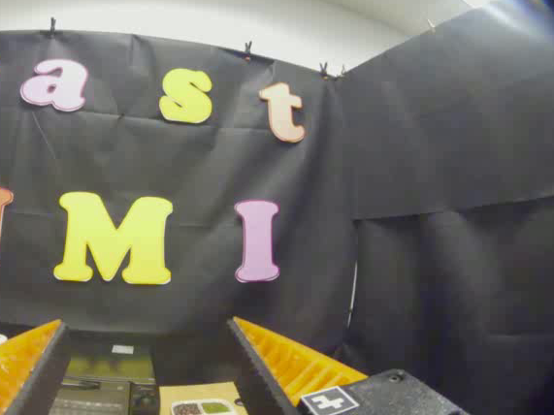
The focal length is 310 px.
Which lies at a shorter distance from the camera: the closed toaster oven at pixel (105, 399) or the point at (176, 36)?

closed toaster oven at pixel (105, 399)

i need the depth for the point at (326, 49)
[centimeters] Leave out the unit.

140.9

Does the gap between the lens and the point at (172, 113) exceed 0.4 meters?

yes

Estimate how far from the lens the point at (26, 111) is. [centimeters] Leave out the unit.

71.8

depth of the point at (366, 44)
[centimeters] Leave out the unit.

161.6

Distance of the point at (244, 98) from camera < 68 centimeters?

no

